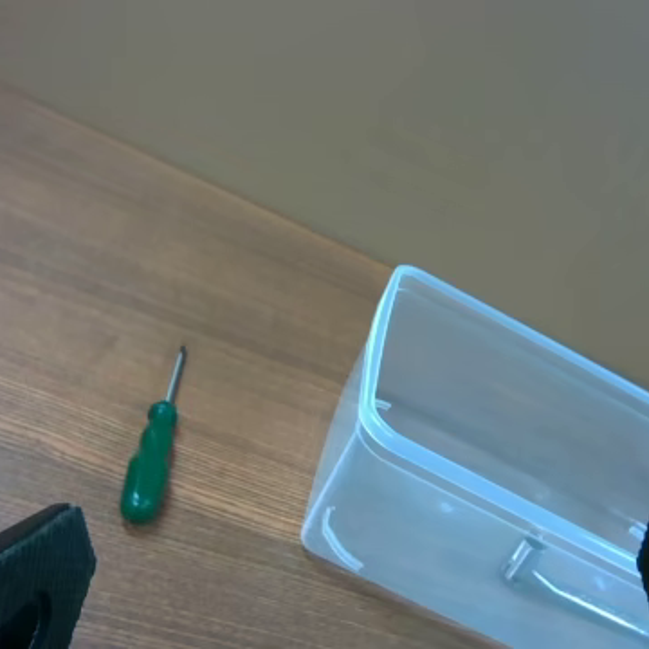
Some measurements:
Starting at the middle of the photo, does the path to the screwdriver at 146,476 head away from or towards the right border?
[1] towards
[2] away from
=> [2]
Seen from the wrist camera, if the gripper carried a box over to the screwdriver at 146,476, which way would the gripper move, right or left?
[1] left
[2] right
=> [1]
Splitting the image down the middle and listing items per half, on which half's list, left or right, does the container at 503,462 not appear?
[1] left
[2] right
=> [1]
